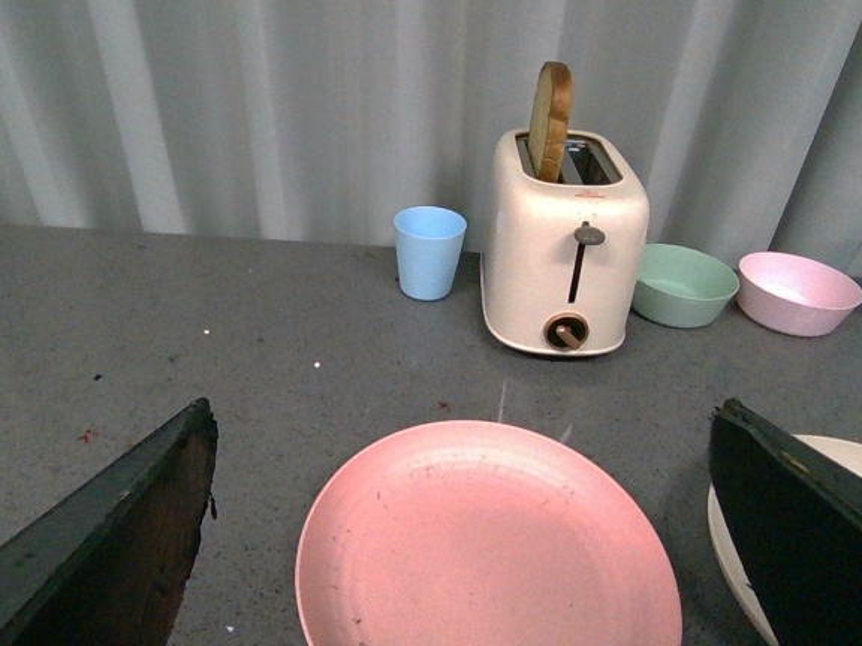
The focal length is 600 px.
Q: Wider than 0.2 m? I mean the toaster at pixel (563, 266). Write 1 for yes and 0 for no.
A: 0
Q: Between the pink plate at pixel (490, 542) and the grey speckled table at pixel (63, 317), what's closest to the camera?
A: the pink plate
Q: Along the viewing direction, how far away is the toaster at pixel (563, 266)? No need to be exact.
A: around 51 cm
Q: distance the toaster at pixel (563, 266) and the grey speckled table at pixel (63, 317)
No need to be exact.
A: around 50 cm
